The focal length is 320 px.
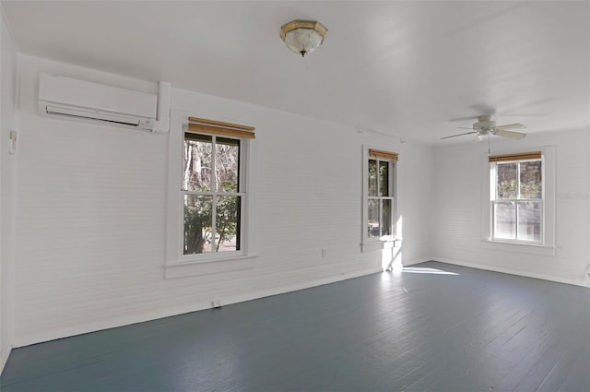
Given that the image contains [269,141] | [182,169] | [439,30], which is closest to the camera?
[439,30]

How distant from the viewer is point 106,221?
10.3 feet

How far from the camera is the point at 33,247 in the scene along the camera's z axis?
2.79 m

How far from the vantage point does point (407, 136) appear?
19.7ft

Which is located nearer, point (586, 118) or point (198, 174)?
point (198, 174)

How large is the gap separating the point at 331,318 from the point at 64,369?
2.34m

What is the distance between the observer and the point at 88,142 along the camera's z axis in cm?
307

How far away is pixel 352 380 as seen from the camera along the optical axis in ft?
7.46

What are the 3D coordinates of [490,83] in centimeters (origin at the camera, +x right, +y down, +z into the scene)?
(196, -112, 323)

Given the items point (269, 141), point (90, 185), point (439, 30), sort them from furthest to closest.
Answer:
point (269, 141) → point (90, 185) → point (439, 30)

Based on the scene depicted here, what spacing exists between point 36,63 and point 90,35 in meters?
0.82

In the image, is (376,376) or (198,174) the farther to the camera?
(198,174)

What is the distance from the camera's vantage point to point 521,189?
226 inches

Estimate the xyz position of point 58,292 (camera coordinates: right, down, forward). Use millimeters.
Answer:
(-2124, 869, 2902)

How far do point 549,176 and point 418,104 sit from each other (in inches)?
122

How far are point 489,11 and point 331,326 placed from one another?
2.87 meters

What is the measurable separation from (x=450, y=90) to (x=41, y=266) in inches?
170

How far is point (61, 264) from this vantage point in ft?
9.59

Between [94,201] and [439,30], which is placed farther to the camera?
[94,201]

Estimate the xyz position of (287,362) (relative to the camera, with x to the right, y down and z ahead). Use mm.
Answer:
(-61, 1300, 2518)

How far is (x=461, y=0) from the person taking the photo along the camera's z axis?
75.8 inches

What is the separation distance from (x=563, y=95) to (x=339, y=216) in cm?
310

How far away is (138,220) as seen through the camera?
3.31 metres
